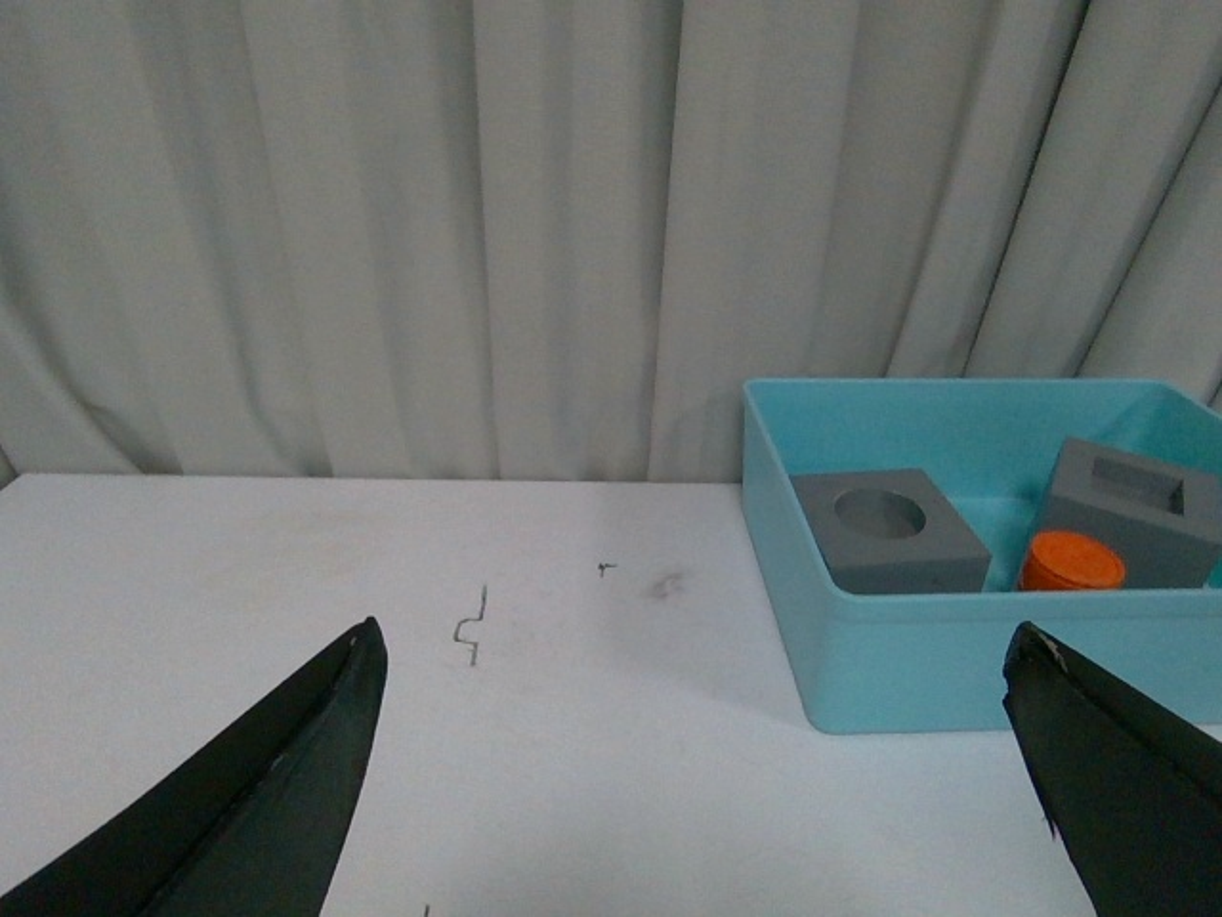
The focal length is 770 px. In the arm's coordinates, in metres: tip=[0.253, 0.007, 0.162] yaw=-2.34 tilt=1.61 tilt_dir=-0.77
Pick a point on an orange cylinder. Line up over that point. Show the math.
Orange cylinder: pixel (1062, 558)
Going straight down, the gripper lands: below the image
Offset right in the image ≈ 0.251 m
Offset up in the image ≈ 0.273 m
Image right, in the arm's axes = (cos(yaw), sin(yaw)) = (cos(-2.34), sin(-2.34)) = (-0.696, -0.718)
Image up, in the arm's axes = (-sin(yaw), cos(yaw)) = (0.718, -0.696)
Move = offset right · image right + offset up · image up = 0.251 · (-0.696, -0.718) + 0.273 · (0.718, -0.696) = (0.021, -0.370) m
New position = tip + move = (0.253, 0.007) + (0.021, -0.370) = (0.274, -0.363) m
Length of the move = √(0.021² + (-0.370)²) = 0.371 m
Lined up before moving (within 0.02 m)? 0.371 ≥ 0.02, so no
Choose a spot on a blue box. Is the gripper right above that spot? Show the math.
Blue box: pixel (884, 663)
Going straight down, the gripper lands: below the image
Offset right in the image ≈ 0.129 m
Offset up in the image ≈ 0.200 m
Image right, in the arm's axes = (cos(yaw), sin(yaw)) = (cos(-2.34), sin(-2.34)) = (-0.696, -0.718)
Image up, in the arm's axes = (-sin(yaw), cos(yaw)) = (0.718, -0.696)
Move = offset right · image right + offset up · image up = 0.129 · (-0.696, -0.718) + 0.200 · (0.718, -0.696) = (0.054, -0.232) m
New position = tip + move = (0.253, 0.007) + (0.054, -0.232) = (0.307, -0.225) m
Length of the move = √(0.054² + (-0.232)²) = 0.238 m
Lined up (within 0.02 m)? 0.238 ≥ 0.02, so no
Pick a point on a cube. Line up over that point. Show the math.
Cube: pixel (892, 535)
Going straight down, the gripper lands: below the image
Offset right in the image ≈ 0.157 m
Offset up in the image ≈ 0.286 m
Image right, in the arm's axes = (cos(yaw), sin(yaw)) = (cos(-2.34), sin(-2.34)) = (-0.696, -0.718)
Image up, in the arm's axes = (-sin(yaw), cos(yaw)) = (0.718, -0.696)
Move = offset right · image right + offset up · image up = 0.157 · (-0.696, -0.718) + 0.286 · (0.718, -0.696) = (0.096, -0.312) m
New position = tip + move = (0.253, 0.007) + (0.096, -0.312) = (0.349, -0.305) m
Length of the move = √(0.096² + (-0.312)²) = 0.326 m
Lined up before moving (within 0.02 m)? 0.326 ≥ 0.02, so no
